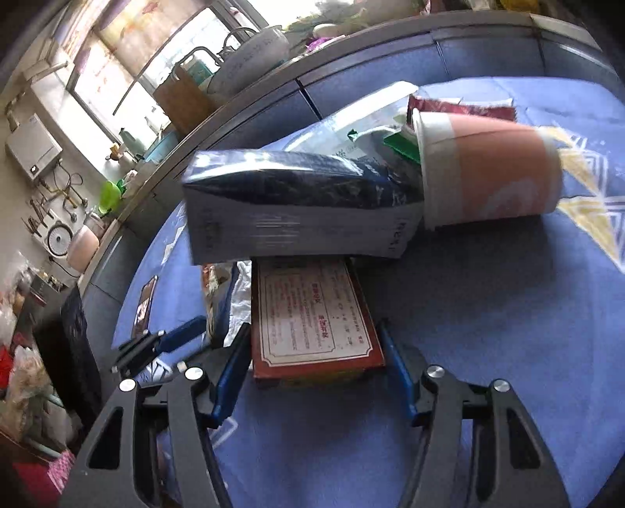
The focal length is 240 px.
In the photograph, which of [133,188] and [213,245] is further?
[133,188]

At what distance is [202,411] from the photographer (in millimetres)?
61

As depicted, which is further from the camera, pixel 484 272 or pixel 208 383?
pixel 484 272

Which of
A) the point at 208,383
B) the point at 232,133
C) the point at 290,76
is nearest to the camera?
the point at 208,383

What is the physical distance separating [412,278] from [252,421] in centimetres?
14.7

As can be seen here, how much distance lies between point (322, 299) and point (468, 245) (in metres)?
0.096

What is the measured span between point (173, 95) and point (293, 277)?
4.554 ft

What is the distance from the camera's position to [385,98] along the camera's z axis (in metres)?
0.156

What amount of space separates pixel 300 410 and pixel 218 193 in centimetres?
12.9

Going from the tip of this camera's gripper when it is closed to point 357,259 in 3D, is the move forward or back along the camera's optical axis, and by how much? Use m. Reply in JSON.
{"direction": "forward", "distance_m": 0.038}

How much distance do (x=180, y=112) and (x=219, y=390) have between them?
142.0cm

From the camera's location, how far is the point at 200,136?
63.1cm

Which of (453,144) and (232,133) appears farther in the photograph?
(232,133)

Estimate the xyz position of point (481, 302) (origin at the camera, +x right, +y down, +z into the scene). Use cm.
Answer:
(9.1, 2.0, 10.8)

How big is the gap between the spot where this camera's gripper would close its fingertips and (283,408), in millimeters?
61

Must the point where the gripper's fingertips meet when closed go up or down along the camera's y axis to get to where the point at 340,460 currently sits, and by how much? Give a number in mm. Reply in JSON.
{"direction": "down", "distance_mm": 71}

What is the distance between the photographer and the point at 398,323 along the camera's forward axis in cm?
13.1

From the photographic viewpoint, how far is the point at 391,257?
14.4cm

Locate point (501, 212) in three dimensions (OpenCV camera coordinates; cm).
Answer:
(9.6, -2.8, 9.4)

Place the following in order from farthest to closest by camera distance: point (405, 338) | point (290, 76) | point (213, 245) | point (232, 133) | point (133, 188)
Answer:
point (133, 188) → point (232, 133) → point (290, 76) → point (405, 338) → point (213, 245)

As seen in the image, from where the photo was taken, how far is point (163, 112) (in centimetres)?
100.3

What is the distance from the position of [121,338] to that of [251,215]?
51.8 cm

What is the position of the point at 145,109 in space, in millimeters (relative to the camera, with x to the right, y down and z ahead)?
(-1095, -1017, 1000)

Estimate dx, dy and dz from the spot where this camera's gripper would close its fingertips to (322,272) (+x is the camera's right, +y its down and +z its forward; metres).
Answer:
(0.003, -0.034, 0.004)

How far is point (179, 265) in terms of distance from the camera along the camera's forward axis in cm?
34.6

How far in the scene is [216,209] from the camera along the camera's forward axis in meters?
0.086

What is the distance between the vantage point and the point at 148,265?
0.498 meters
